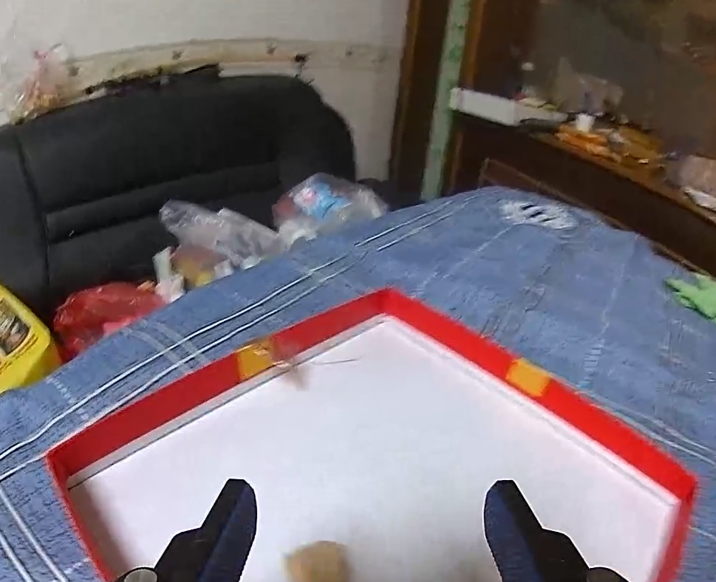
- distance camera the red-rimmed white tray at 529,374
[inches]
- Somewhere near 11.0 in.
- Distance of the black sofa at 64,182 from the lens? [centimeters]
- It's 86.1 cm away.
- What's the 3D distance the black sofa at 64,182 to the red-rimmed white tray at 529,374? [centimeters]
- Best guess: 101.9 cm.
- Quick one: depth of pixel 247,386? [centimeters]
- Depth: 26.6 cm.
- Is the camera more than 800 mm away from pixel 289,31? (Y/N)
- Y
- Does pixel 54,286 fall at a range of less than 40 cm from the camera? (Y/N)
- N
